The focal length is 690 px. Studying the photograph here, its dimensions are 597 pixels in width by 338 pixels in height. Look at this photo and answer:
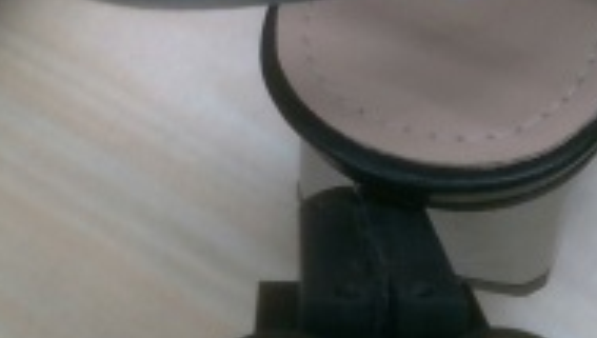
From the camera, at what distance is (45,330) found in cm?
17.4

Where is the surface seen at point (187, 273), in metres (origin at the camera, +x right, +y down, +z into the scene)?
(-0.028, 0.026, 0.171)

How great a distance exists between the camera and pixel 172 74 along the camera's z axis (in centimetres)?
18.8

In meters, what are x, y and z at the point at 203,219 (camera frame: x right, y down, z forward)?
(-0.024, 0.013, 0.174)

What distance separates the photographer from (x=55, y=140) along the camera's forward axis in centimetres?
18.9

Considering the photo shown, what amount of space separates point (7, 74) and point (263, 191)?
86mm

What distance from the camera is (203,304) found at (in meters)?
0.168

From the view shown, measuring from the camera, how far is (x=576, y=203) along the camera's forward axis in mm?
158

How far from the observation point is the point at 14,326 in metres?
0.176

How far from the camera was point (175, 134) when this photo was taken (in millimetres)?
182

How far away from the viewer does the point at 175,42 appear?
190 millimetres

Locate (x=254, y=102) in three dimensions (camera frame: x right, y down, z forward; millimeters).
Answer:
(-12, -17, 180)

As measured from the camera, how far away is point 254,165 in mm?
176
